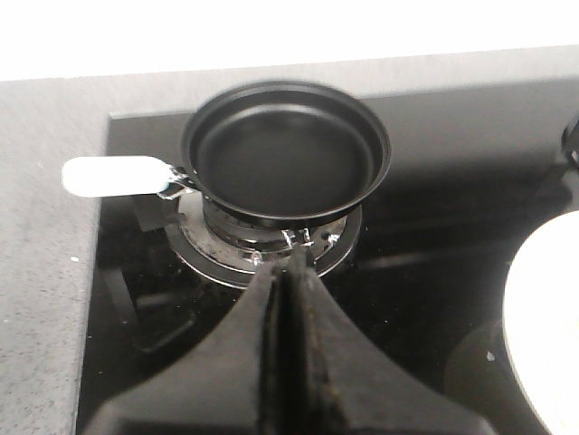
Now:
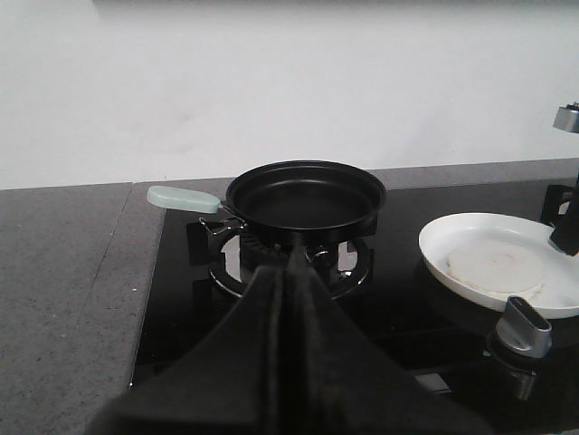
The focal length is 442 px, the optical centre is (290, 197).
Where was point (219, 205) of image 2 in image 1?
[171, 178]
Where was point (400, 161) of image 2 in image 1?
[399, 47]
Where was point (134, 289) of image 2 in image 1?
[74, 258]
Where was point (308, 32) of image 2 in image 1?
out of view
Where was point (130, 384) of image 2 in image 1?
[76, 412]
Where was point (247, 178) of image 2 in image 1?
[208, 110]
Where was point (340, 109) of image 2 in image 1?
out of view
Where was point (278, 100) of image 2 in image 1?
out of view
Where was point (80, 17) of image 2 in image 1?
out of view
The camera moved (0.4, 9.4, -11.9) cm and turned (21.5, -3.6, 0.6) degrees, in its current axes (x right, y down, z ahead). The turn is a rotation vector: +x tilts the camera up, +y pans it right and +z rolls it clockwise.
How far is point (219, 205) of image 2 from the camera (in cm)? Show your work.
In image 1: (171, 178)
Lens distortion: small
Corrected for the turn = (171, 178) rotated by (-21.5, 3.6, -0.6) degrees = (195, 350)
Parallax in y = 350 - 205 = 145 px
Pixels from centre = 350 - 197 = 153 px
Depth = (focal length · move down - pixels from centre · move ahead) / parallax = (442 · 9.4 - 153 · (-11.9)) / 145 = (4154.8 - (-1820.7)) / 145 = 5975.5 / 145 = 41.2 cm
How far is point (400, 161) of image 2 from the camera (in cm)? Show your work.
In image 1: (399, 47)
Lens distortion: small
Corrected for the turn = (399, 47) rotated by (-21.5, 3.6, -0.6) degrees = (422, 216)
Parallax in y = 216 - 161 = 55 px
Pixels from centre = 216 - 197 = 19 px
Depth = (focal length · move down - pixels from centre · move ahead) / parallax = (442 · 9.4 - 19 · (-11.9)) / 55 = (4154.8 - (-226.1)) / 55 = 4380.9 / 55 = 79.7 cm
